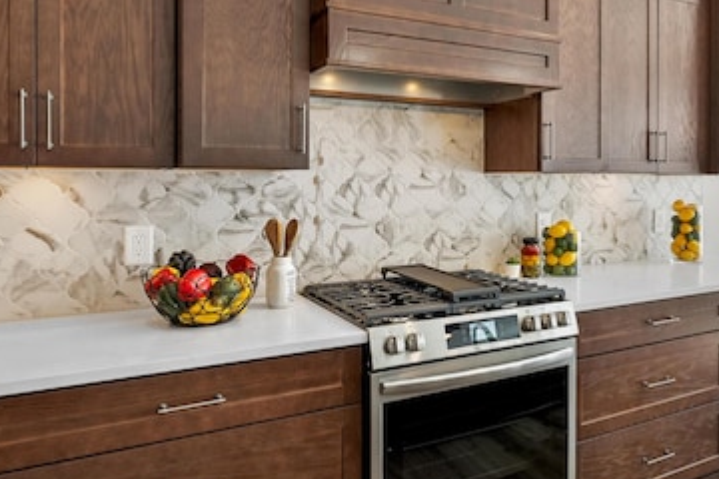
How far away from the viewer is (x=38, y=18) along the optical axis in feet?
6.03

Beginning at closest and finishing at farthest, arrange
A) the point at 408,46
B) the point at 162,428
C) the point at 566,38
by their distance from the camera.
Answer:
the point at 162,428
the point at 408,46
the point at 566,38

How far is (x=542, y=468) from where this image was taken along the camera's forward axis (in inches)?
84.7

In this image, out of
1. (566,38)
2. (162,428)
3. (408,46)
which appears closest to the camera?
(162,428)

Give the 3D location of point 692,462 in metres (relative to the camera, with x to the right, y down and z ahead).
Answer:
(1.38, 0.92, 2.56)

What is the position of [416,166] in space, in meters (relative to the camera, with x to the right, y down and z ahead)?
(0.25, -0.31, 2.69)

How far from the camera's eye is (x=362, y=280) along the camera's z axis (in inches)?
101

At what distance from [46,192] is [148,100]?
1.64ft

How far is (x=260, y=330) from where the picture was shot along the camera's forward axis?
1.91 meters

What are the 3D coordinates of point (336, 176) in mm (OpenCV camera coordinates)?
(-81, -253, 2546)

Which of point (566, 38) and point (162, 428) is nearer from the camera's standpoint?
point (162, 428)

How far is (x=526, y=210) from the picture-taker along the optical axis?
2.96 metres

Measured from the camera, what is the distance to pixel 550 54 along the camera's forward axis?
92.0 inches

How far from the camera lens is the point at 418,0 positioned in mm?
2100

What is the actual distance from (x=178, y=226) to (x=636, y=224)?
2.29 meters

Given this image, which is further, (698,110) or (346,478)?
(698,110)

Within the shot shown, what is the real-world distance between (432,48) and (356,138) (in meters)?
0.57

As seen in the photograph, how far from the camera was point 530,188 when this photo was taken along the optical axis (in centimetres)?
296

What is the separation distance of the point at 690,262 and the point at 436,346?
75.3 inches

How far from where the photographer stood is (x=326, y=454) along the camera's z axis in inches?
73.5

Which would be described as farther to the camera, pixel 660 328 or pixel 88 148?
pixel 660 328

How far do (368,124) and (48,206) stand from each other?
1158mm

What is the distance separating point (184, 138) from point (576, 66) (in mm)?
1632
